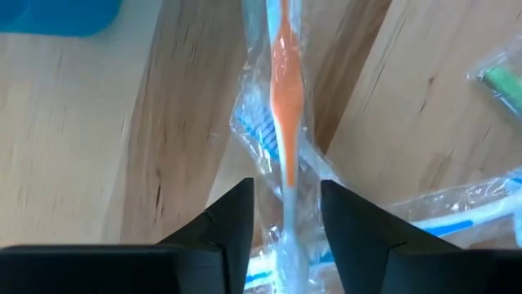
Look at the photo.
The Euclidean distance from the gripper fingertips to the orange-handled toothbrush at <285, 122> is 30 millimetres.
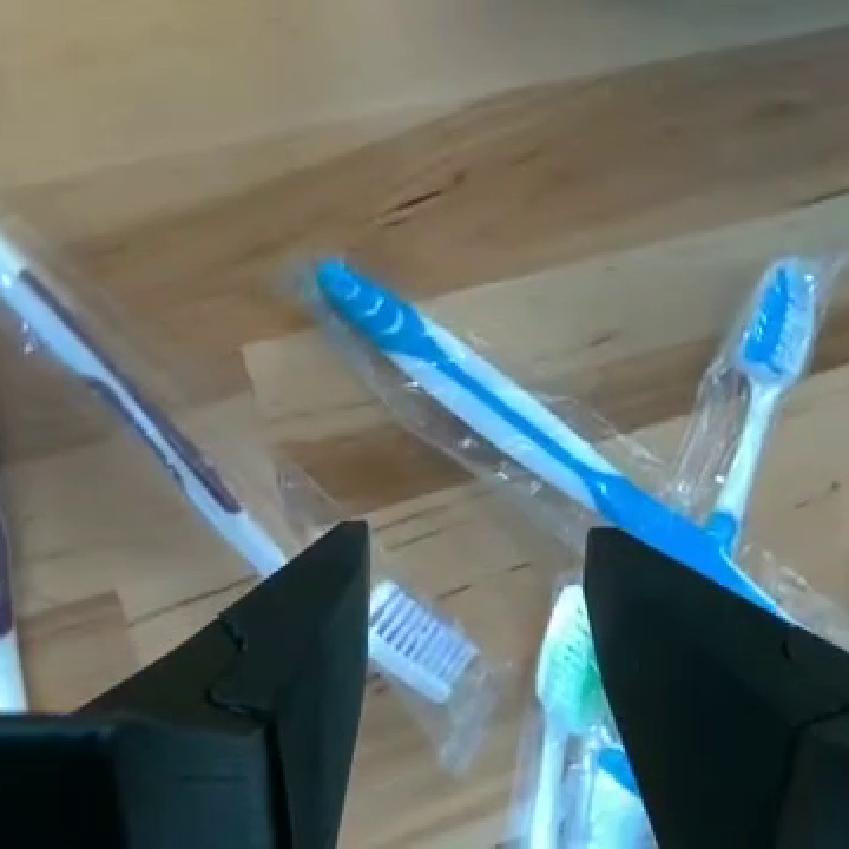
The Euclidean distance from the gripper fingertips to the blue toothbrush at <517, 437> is 74 millimetres.
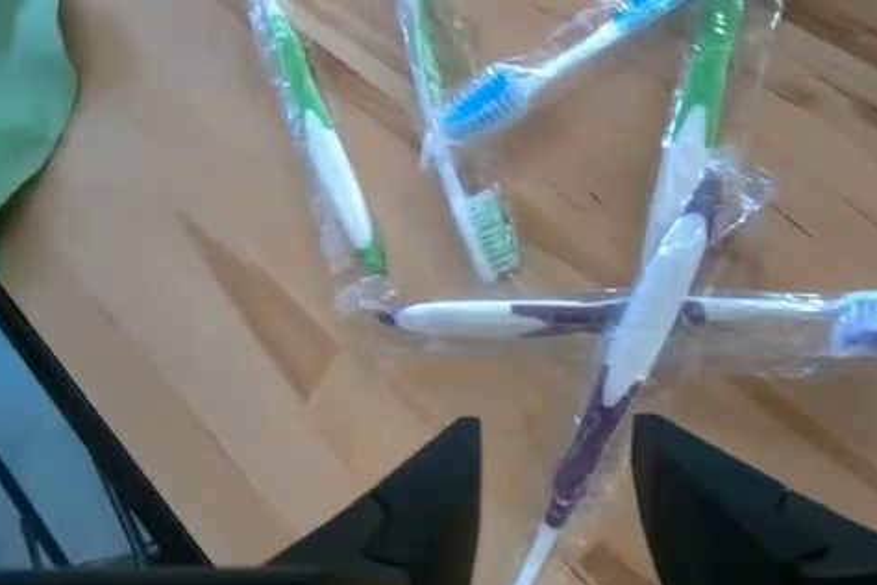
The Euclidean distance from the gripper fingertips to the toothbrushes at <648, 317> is 73 millimetres.
